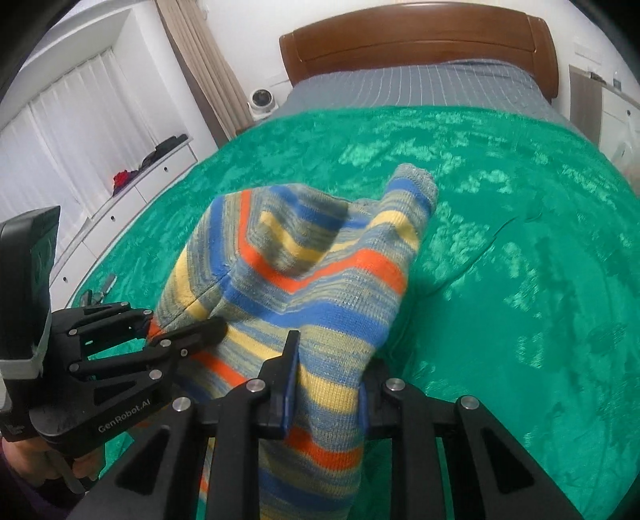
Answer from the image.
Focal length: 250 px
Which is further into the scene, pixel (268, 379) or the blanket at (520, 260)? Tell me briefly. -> The blanket at (520, 260), by depth.
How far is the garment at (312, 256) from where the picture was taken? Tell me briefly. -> That's 168 millimetres.
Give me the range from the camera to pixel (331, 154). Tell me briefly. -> Close to 484 millimetres.
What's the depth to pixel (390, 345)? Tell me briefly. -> I'd say 188 millimetres.
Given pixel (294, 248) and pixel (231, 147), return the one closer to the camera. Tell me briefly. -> I'd say pixel (294, 248).
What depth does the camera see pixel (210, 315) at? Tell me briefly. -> Looks like 155 millimetres.
